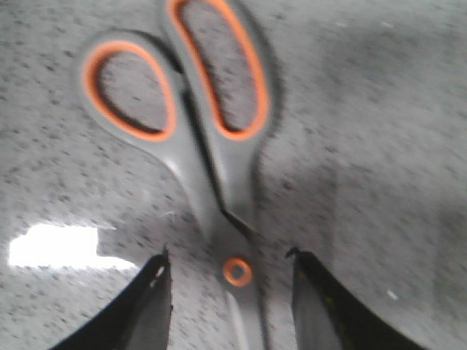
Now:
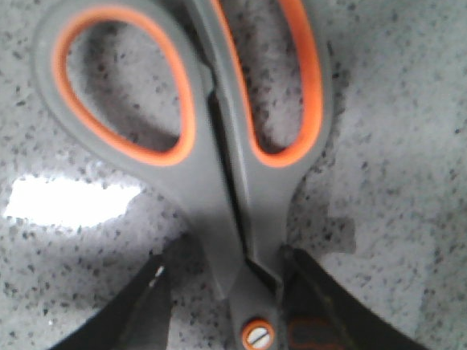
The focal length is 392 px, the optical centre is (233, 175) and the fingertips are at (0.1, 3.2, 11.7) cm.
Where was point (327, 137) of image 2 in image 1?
[273, 108]
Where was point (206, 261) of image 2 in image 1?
[195, 211]
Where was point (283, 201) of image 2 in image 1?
[247, 163]
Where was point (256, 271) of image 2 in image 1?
[231, 219]
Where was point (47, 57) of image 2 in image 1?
[80, 75]
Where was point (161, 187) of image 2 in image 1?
[158, 156]
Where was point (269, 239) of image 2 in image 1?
[238, 193]
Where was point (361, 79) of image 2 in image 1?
[295, 66]
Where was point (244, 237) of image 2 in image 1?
[218, 192]
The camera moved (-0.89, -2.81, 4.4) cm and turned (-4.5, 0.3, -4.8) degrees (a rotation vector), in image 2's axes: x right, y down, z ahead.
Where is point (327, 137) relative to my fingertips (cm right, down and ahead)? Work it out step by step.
Match in image 1: (273, 108)
Lens distortion: small
Without the rotation = (273, 108) rotated by (4.5, -0.3, 4.8) degrees = (278, 79)
Parallax in y = 79 - 137 = -58 px
Pixels from centre = 79 - 175 = -96 px
Depth = (focal length * move down - pixels from centre * move ahead) / parallax = (392 * (-2.81) - (-96) * 4.4) / (-58) = (-1101.52 - (-422.4)) / (-58) = -679.12 / (-58) = 11.7 cm
Right of the camera = (x - centre x) * depth / focal length = (327 - 233) * 11.7 / 392 = 2.8 cm
Down from the camera = (y - centre y) * depth / focal length = (137 - 175) * 11.7 / 392 = -1.1 cm
Offset = (right, down, depth) - fingertips = (2.8, -1.1, 11.7) - (0.1, 3.2, 11.7) = (2.7, -4.3, 0.0) cm
Between the fingers? no
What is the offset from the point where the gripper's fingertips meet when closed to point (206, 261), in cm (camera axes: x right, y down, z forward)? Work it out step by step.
Match in image 1: (195, 211)
Lens distortion: small
Without the rotation = (195, 211) rotated by (4.5, -0.3, 4.8) degrees = (191, 177)
Parallax in y = 177 - 261 = -84 px
Pixels from centre = 177 - 175 = 2 px
Depth = (focal length * move down - pixels from centre * move ahead) / parallax = (392 * (-2.81) - 2 * 4.4) / (-84) = (-1101.52 - 8.8) / (-84) = -1110.32 / (-84) = 13.2 cm
Right of the camera = (x - centre x) * depth / focal length = (206 - 233) * 13.2 / 392 = -0.9 cm
Down from the camera = (y - centre y) * depth / focal length = (261 - 175) * 13.2 / 392 = 2.9 cm
Offset = (right, down, depth) - fingertips = (-0.9, 2.9, 13.2) - (0.1, 3.2, 11.7) = (-1.0, -0.3, 1.5) cm
Between the fingers? no
